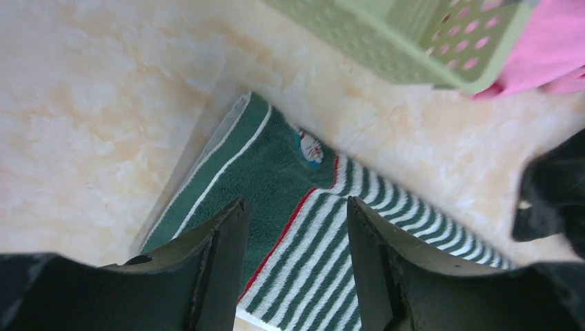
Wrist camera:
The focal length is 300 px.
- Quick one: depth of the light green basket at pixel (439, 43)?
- 0.225 m.
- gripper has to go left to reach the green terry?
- Yes.
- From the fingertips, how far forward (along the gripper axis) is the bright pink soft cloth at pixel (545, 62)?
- 0.143 m.
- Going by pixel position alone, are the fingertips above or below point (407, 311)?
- Above.
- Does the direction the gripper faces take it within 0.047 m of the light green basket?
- No.
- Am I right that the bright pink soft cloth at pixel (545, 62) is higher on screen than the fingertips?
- Yes.
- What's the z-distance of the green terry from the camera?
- 0.221 m.
